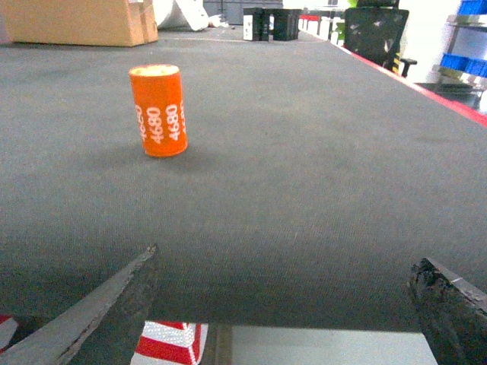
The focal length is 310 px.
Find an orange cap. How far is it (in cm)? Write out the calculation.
Location: (156, 83)
Opposite edges: (152, 65), (169, 155)
Size in the image = sqrt((169 - 152)^2 + (155 - 65)^2) = 92 px
Physical size ≈ 8.7 cm
Distance = focal length * physical size / size in the image = 310 * 8.7 / 92 = 29.3 cm
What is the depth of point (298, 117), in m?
0.439
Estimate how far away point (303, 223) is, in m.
0.230
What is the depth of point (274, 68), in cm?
78.1
